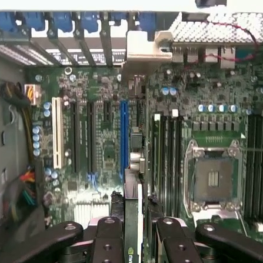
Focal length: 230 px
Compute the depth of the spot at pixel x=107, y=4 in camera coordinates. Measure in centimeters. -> 13.6 cm, roughly.
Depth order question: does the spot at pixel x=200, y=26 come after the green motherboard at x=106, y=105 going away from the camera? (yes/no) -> no
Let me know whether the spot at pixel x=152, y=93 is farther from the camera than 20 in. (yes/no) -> no
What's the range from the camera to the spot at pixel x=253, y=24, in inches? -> About 7.9 in.
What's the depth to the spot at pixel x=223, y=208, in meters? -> Maybe 0.304 m.
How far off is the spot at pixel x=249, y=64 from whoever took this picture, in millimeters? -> It's roughly 296 mm from the lens.
